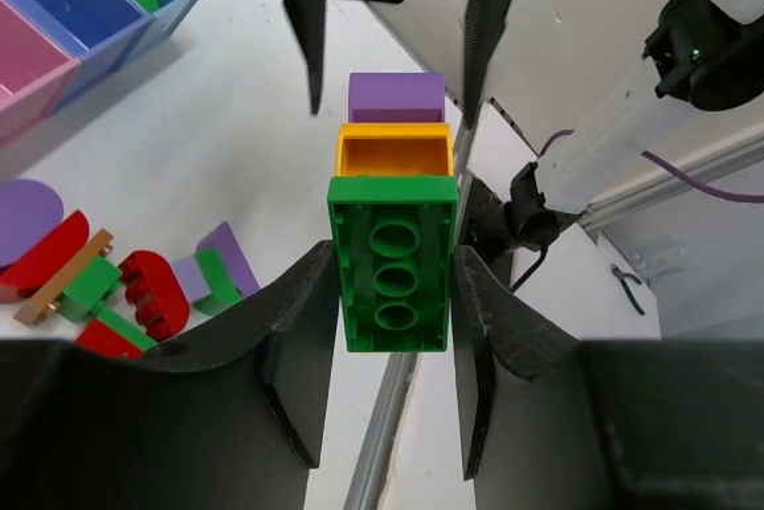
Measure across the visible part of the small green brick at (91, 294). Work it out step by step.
Physical span ≈ 2.5 cm
Edges: (75, 278), (104, 307)
Span in pixels = √((104 - 75)² + (307 - 278)²) = 41 px
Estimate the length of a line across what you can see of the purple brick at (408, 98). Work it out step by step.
Physical span ≈ 3.1 cm
Edges: (348, 98), (444, 98)
Span in pixels = 444 - 348 = 96 px
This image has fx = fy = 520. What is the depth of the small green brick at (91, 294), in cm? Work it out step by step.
Depth = focal length · physical span / span in pixels = 520 · 2.5 / 41 = 31.7 cm
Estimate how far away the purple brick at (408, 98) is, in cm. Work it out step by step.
Depth = focal length · physical span / span in pixels = 520 · 3.1 / 96 = 16.8 cm
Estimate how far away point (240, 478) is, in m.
0.07
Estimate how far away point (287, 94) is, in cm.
56.6
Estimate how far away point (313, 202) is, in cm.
52.7
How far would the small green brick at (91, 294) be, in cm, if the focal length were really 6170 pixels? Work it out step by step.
Depth = focal length · physical span / span in pixels = 6170 · 2.5 / 41 = 376.2 cm
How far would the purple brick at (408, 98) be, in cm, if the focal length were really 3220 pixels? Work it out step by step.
Depth = focal length · physical span / span in pixels = 3220 · 3.1 / 96 = 104.0 cm
